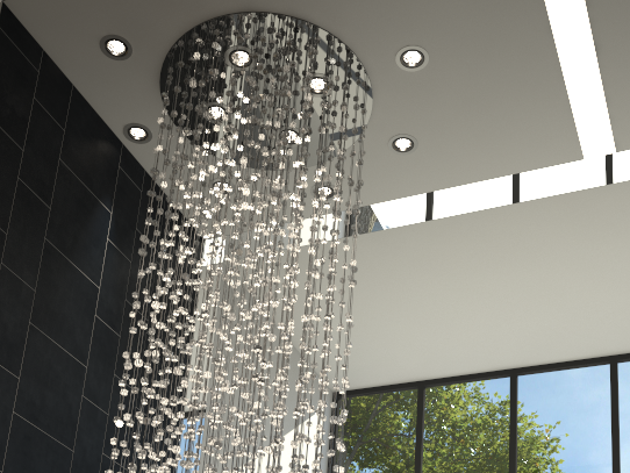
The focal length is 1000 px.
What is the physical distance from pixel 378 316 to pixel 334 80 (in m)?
2.66

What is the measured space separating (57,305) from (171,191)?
36.9 inches

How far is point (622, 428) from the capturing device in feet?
27.9

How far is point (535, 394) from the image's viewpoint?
899 cm

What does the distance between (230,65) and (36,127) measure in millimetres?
1196

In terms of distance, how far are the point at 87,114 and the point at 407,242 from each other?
2.47 meters

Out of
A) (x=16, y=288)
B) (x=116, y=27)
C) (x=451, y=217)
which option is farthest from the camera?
(x=451, y=217)

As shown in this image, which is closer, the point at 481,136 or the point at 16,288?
the point at 16,288

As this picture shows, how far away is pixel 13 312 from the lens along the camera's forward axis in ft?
18.4

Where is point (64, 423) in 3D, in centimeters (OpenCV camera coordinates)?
(-147, 105, 580)

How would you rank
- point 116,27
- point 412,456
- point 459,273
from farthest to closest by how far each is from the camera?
point 412,456, point 459,273, point 116,27

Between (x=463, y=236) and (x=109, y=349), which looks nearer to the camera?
(x=109, y=349)

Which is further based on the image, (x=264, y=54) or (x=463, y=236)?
(x=463, y=236)

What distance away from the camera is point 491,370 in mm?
9255

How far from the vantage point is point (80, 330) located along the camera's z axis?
20.2 ft

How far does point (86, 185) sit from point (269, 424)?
9.04 feet

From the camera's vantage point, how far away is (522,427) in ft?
29.0

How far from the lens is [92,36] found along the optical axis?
6375 millimetres

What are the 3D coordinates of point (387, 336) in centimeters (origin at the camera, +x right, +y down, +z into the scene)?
(64, 85, 889)

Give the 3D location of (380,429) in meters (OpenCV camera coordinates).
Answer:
(0.63, 1.76, 9.41)

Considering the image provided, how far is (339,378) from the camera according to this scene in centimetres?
958

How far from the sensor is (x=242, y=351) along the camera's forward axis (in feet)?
16.7

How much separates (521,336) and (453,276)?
3.56 ft
